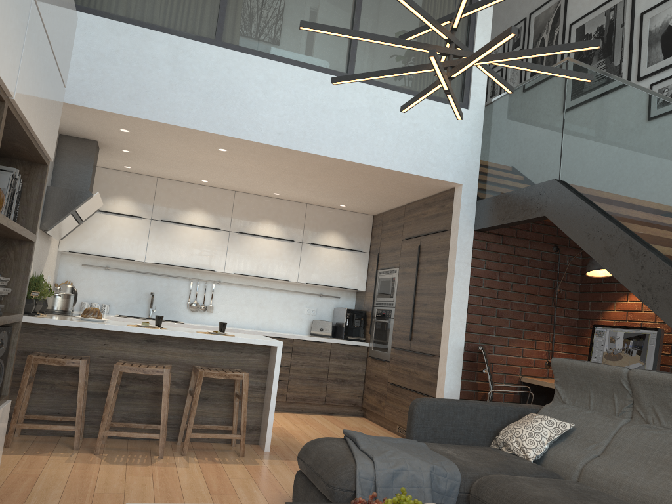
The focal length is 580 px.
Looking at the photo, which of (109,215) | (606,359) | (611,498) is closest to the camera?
(611,498)

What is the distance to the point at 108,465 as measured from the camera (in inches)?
144

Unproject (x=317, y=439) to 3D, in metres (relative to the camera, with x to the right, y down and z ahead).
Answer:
(-0.10, 1.03, 3.20)

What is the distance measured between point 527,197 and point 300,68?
6.95ft

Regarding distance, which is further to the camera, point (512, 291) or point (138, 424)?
point (512, 291)

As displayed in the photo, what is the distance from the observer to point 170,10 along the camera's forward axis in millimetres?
4558

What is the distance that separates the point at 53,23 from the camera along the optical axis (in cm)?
247

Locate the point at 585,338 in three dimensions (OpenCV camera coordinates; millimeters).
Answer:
(2317, 803, 5415)

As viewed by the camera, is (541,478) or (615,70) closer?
(541,478)

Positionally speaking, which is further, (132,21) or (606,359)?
(606,359)

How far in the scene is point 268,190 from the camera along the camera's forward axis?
21.2 ft

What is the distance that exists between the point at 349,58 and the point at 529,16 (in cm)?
319

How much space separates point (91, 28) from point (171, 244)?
261 cm

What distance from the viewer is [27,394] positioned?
4128 millimetres

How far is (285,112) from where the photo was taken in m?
4.75

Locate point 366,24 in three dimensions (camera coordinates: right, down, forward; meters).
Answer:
(0.27, -1.99, 5.10)

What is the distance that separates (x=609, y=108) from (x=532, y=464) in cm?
238

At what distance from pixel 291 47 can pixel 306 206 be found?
2.38 meters

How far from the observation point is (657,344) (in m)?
4.47

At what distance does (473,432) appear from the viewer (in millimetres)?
3620

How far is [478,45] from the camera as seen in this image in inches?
213

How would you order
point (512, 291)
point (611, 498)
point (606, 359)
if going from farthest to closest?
point (512, 291)
point (606, 359)
point (611, 498)

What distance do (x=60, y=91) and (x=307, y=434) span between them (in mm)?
3649
